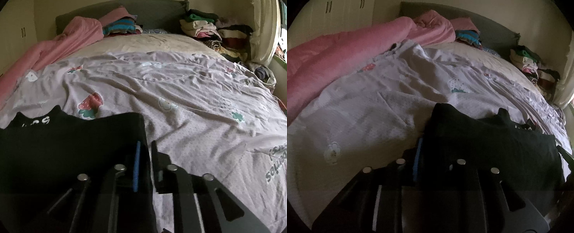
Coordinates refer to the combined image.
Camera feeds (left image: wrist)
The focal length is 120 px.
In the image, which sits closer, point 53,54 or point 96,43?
point 53,54

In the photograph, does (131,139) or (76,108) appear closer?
(131,139)

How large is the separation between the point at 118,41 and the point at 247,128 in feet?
3.193

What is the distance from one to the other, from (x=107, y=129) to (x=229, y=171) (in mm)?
163

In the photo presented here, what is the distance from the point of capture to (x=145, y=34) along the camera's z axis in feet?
3.540

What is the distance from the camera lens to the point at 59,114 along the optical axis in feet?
0.556

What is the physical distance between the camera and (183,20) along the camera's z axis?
1190mm

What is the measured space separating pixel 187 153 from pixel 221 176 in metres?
0.056

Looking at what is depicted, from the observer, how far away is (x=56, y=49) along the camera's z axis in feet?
1.877

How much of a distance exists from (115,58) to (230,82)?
1.303 feet

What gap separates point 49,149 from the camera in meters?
0.120

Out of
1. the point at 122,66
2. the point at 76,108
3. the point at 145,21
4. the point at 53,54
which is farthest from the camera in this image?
the point at 145,21

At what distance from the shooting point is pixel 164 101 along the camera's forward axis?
20.2 cm

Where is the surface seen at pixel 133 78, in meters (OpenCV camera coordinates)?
(-0.023, -0.088, 0.267)

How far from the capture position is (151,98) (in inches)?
8.30

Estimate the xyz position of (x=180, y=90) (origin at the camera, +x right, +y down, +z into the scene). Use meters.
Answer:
(0.077, -0.054, 0.237)

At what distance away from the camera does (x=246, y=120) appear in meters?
0.172
